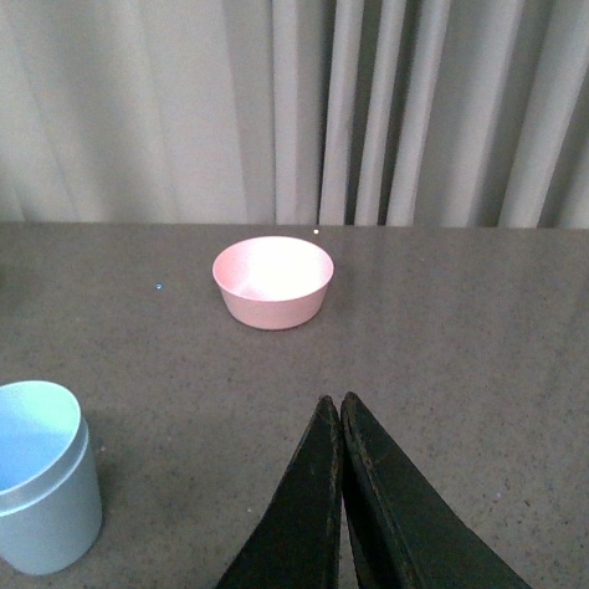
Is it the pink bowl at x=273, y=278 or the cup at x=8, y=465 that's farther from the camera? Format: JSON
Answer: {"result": "pink bowl"}
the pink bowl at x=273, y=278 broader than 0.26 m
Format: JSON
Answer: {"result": false}
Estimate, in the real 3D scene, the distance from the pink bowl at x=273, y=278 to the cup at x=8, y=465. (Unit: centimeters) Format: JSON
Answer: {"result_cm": 31.7}
